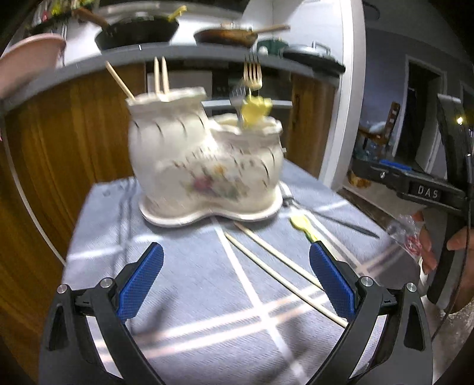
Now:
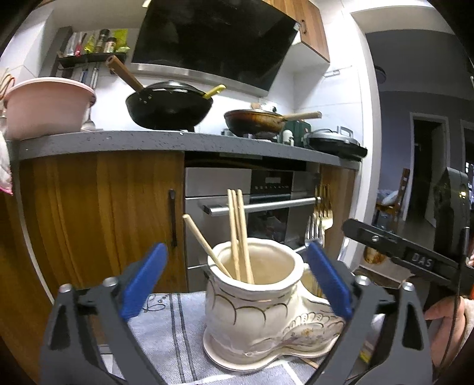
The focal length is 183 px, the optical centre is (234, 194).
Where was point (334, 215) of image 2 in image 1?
[311, 128]
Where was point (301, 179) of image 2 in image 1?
[268, 85]
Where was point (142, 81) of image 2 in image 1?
[111, 20]
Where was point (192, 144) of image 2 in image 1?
[152, 55]
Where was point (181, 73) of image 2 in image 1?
[152, 7]
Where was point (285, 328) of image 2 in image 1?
[189, 154]
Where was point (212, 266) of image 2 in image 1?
[128, 101]
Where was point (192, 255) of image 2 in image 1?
hidden
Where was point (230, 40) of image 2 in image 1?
out of view
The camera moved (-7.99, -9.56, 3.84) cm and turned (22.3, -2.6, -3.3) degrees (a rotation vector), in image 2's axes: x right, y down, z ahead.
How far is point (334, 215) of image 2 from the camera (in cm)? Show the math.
In image 1: (311, 128)
Lens distortion: too large to triangulate
Depth by eye ≈ 89.6 cm
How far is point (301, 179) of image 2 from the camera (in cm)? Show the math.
In image 1: (268, 85)
Lens distortion: too large to triangulate
Depth by eye ≈ 67.4 cm
